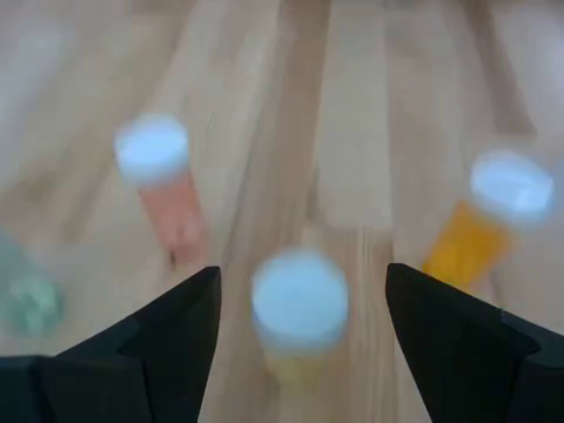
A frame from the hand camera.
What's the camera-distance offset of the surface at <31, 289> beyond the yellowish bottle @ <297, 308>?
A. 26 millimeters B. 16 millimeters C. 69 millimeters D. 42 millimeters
D

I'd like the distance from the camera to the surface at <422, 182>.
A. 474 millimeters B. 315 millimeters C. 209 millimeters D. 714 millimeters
C

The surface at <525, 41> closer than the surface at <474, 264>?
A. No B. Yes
A

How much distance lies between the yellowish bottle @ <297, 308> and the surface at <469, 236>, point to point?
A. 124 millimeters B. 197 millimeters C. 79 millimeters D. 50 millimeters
C

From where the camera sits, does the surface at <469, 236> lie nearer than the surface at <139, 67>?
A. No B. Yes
B

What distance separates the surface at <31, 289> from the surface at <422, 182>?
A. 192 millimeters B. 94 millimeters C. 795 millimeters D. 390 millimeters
A

